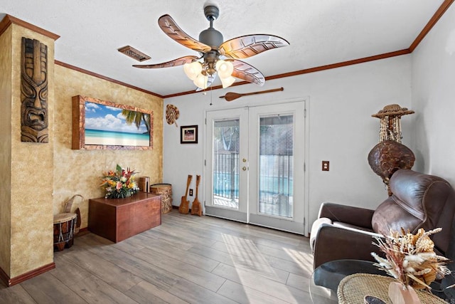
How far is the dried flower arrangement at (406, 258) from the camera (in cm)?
85.6
